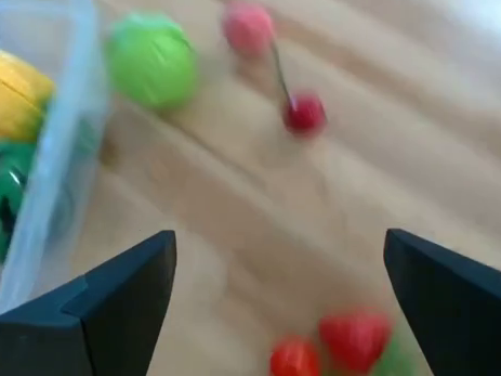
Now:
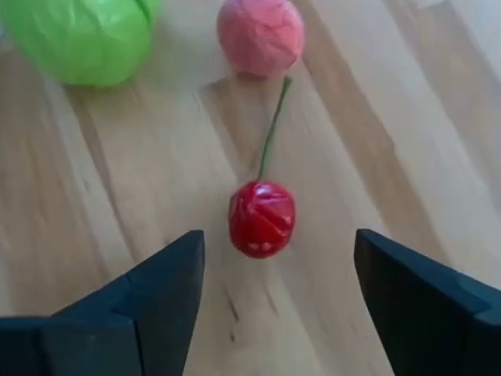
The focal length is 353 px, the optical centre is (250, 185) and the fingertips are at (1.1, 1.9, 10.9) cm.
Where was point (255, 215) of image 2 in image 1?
[300, 110]
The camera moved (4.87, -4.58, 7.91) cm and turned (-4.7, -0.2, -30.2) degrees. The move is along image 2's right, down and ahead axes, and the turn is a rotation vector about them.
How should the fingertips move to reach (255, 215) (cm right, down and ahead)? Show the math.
Match in image 1: (300, 110)
Lens distortion: small
With the camera's turn undone = (300, 110) rotated by (4.7, 0.2, 30.2) degrees = (341, 117)
Shift in y = 117 - 215 = -98 px
Pixels from centre = 117 - 185 = -68 px
Depth = (focal length * move down - pixels from centre * move ahead) / shift = (353 * (-4.58) - (-68) * 7.91) / (-98) = (-1616.74 - (-537.88)) / (-98) = -1078.86 / (-98) = 11.0 cm
Right of the camera = (x - centre x) * depth / focal length = (255 - 250) * 11.0 / 353 = 0.2 cm
Down from the camera = (y - centre y) * depth / focal length = (215 - 185) * 11.0 / 353 = 0.9 cm
From the fingertips = (right, down, depth) - fingertips = (0.2, 0.9, 11.0) - (1.1, 1.9, 10.9) = (-0.9, -1.0, 0.1) cm
Between the fingers? yes
